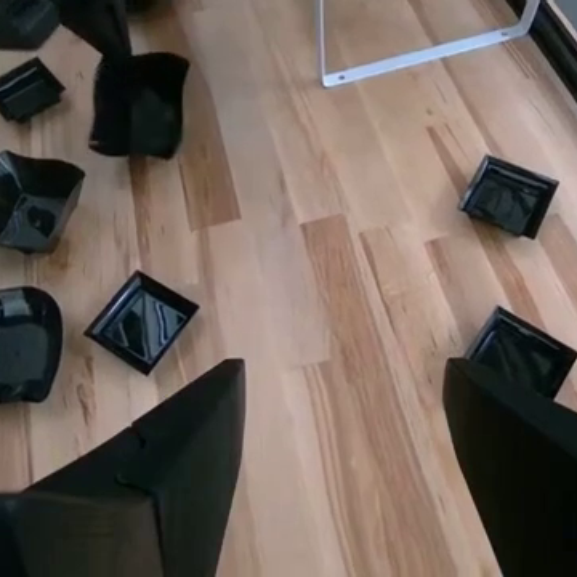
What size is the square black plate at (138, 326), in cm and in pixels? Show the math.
Real size ≈ 6.0 cm
Edge pixels: (116, 354), (166, 287)
Size in the image = sqrt((166 - 116)^2 + (354 - 287)^2) = 84 px
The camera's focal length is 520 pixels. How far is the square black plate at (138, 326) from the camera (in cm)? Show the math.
Distance from the camera = focal length * real size / size in the image = 520 * 6.0 / 84 = 37.1 cm
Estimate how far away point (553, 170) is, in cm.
43.8
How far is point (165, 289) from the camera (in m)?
0.390
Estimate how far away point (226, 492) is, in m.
0.089
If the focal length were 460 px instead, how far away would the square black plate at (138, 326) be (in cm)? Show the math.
Distance from the camera = focal length * real size / size in the image = 460 * 6.0 / 84 = 32.9 cm
